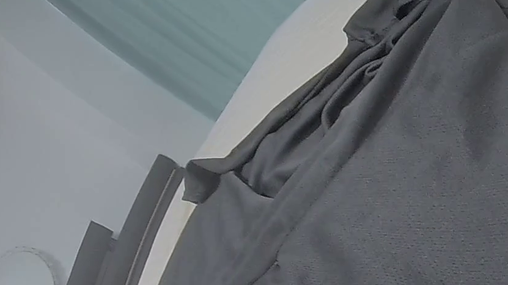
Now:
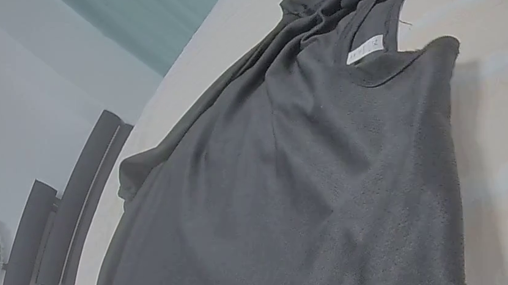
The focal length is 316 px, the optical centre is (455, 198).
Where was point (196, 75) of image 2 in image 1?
[249, 119]
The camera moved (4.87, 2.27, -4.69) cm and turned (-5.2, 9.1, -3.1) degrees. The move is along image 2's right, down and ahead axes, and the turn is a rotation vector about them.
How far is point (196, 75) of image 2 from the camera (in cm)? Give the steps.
In image 1: (249, 119)
Lens distortion: too large to triangulate
Depth by eye ≈ 48.1 cm
